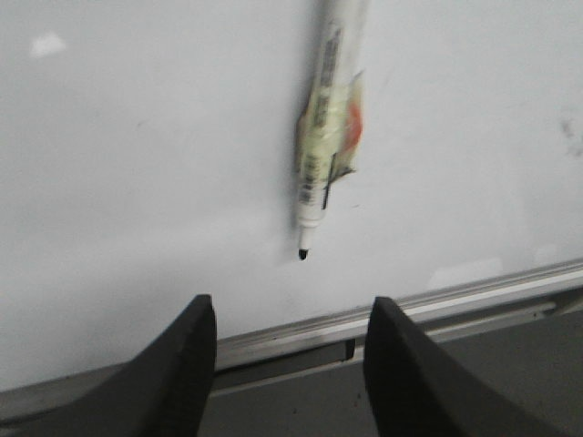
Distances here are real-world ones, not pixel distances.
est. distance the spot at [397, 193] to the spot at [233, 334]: 12.7cm
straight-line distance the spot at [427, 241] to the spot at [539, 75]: 9.9cm
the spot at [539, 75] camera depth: 21.2cm
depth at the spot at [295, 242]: 24.2cm
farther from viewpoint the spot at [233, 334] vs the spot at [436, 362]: the spot at [233, 334]
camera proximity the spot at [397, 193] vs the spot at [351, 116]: the spot at [351, 116]
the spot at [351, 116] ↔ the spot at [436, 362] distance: 13.4cm
